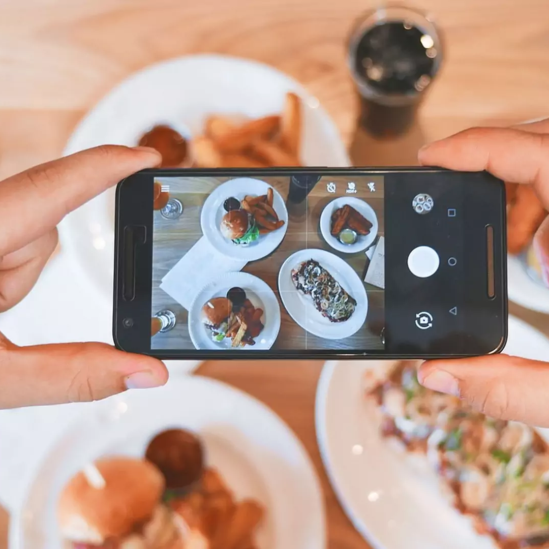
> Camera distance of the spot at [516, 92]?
66.5 cm
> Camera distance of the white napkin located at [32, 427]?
63.2 cm
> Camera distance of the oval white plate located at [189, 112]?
66.4 cm
